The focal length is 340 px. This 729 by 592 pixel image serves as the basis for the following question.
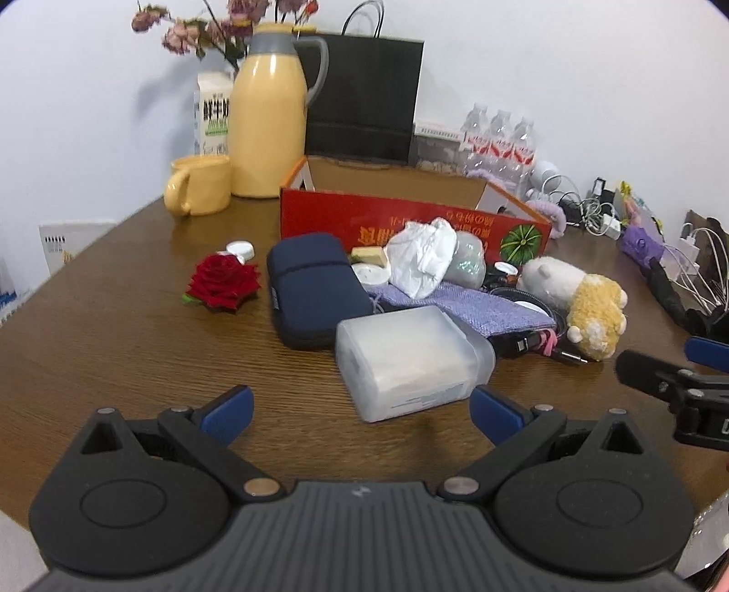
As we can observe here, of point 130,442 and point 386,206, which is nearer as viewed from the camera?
point 130,442

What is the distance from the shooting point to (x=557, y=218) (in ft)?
1.766

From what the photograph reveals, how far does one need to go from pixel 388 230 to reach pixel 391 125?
366mm

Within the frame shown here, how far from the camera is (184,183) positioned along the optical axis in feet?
1.329

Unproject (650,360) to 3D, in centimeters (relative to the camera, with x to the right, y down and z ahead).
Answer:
(14.0, 2.8, 12.0)

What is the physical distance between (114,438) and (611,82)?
111.0 cm

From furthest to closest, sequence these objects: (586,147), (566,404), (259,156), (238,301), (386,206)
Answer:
(586,147) → (259,156) → (386,206) → (238,301) → (566,404)

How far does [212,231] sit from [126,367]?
0.824 ft

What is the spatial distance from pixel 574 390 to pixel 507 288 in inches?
5.06

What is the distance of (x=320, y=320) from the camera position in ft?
0.746

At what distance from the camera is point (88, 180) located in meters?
0.720

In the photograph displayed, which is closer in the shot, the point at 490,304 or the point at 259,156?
the point at 490,304

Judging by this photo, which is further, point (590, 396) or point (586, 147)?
point (586, 147)

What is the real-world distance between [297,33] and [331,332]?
0.518 m

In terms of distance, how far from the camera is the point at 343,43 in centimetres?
52.3

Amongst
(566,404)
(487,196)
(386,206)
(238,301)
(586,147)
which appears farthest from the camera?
(586,147)

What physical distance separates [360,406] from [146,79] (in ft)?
3.062

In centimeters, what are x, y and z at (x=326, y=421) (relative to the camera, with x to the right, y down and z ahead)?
(-2.1, 6.8, 18.8)

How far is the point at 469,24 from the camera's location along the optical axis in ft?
1.824

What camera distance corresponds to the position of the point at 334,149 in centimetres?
63.4

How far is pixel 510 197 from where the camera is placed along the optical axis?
1.549 feet

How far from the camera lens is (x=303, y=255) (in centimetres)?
29.0

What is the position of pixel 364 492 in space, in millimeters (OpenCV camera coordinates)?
(0, 36, 58)
